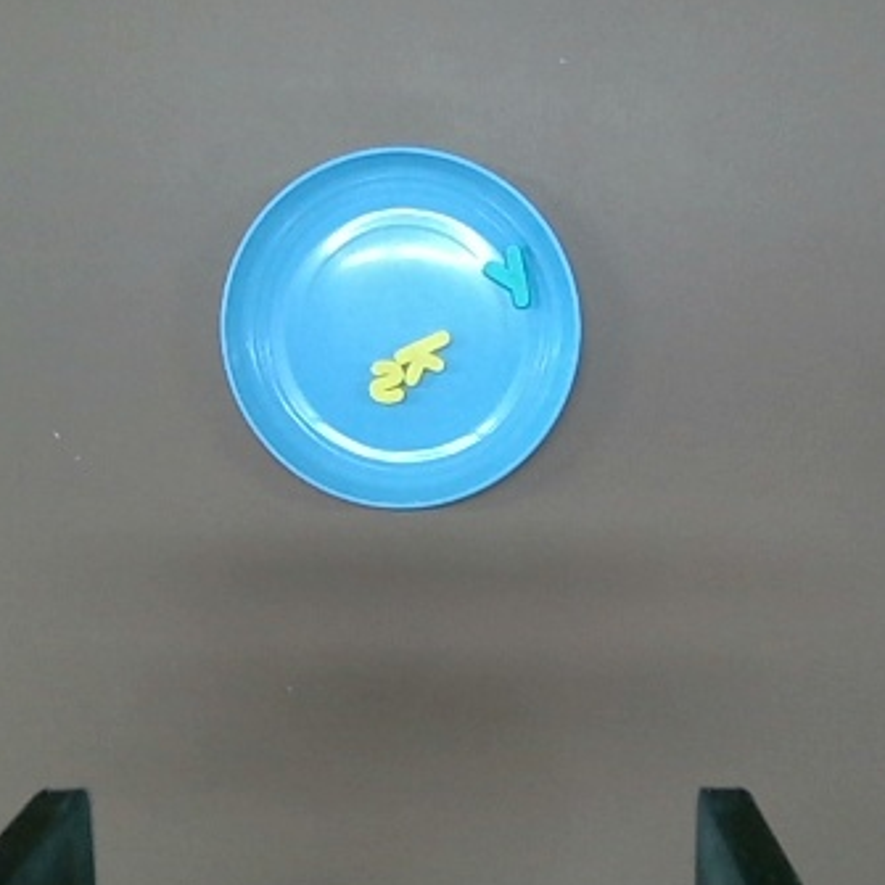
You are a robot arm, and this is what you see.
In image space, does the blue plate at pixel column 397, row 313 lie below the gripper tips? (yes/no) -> No
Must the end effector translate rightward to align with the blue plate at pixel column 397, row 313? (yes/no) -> No
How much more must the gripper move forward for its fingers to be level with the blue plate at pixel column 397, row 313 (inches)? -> Around 16.7 inches
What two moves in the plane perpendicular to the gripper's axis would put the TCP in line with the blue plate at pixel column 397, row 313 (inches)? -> Left 1.1 inches, up 3.5 inches
